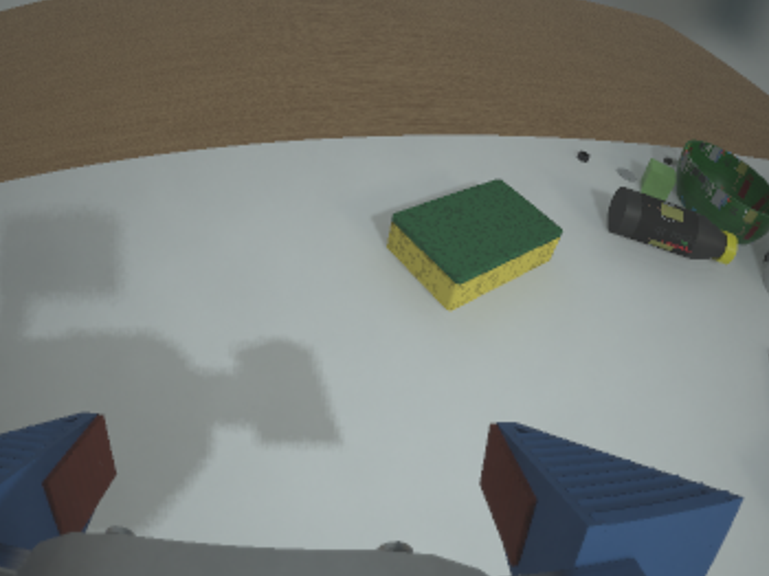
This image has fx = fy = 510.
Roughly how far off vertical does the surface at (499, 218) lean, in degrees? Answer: about 90°
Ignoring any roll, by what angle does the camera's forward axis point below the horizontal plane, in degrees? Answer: about 46°
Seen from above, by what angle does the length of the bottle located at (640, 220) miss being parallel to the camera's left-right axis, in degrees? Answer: about 11°
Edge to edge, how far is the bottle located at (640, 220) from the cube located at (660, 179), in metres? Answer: about 0.059 metres
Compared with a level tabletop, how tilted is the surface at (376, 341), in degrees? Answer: about 0°
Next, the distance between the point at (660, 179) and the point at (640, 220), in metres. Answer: about 0.116 metres
